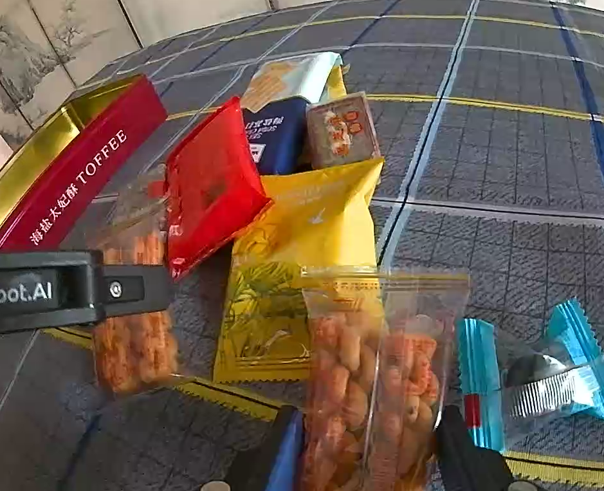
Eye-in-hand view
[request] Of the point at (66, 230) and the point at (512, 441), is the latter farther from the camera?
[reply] nope
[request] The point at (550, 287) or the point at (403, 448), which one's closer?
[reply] point at (403, 448)
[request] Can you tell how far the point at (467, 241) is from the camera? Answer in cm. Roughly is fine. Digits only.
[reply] 16
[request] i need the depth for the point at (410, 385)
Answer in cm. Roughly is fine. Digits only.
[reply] 10
